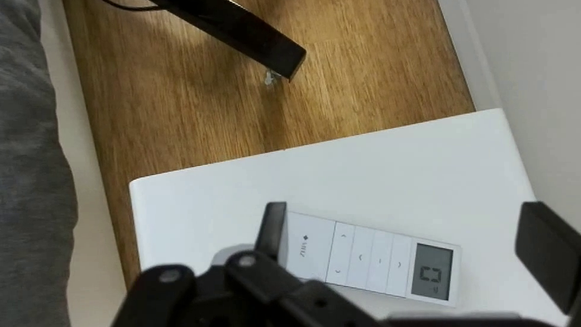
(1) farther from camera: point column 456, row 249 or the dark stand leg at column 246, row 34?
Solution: the dark stand leg at column 246, row 34
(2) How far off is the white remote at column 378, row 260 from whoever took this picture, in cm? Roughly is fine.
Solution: around 31cm
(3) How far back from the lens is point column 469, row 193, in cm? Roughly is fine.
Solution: around 33cm
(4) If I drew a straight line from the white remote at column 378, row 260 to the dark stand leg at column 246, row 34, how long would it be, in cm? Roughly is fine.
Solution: around 69cm
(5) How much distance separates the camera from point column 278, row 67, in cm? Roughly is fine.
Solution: around 90cm
